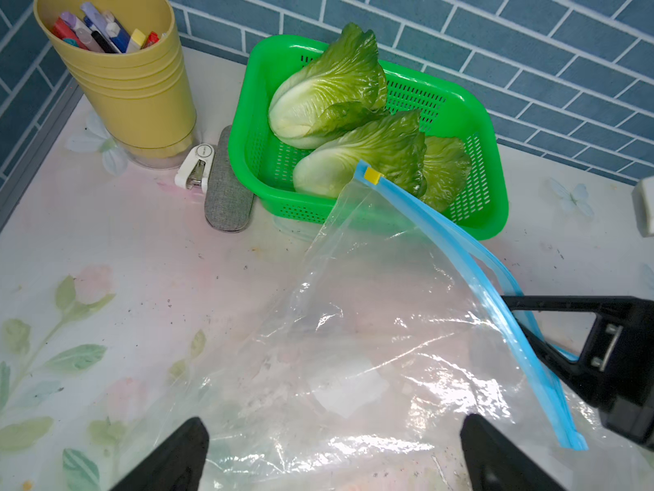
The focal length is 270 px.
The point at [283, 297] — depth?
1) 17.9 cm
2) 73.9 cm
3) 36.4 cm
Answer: 3)
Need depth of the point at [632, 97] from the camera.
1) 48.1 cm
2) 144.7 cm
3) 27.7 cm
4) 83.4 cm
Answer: 1)
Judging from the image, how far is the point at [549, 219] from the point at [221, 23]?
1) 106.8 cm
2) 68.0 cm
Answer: 2)
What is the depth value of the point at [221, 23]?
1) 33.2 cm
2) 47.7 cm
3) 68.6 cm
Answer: 2)
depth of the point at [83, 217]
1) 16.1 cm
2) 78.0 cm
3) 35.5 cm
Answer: 3)
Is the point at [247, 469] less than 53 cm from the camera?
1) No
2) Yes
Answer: 2)
